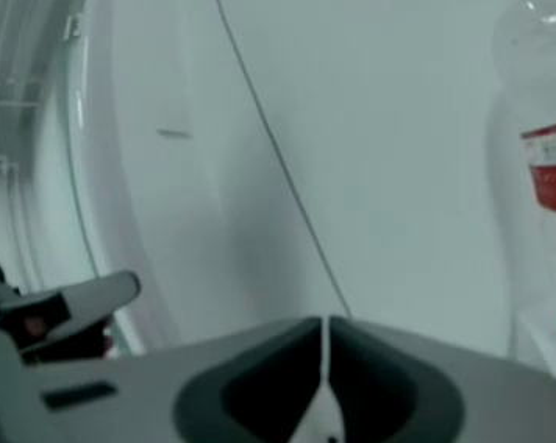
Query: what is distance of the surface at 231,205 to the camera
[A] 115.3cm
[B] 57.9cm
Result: B
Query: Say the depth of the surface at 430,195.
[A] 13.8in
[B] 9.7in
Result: A
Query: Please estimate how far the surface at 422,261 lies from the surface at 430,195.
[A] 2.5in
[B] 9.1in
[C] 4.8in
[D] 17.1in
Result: C
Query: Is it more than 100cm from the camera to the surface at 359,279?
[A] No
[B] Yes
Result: A
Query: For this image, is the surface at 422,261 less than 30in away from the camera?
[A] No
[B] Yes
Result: B
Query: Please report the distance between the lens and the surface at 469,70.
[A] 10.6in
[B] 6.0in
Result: A
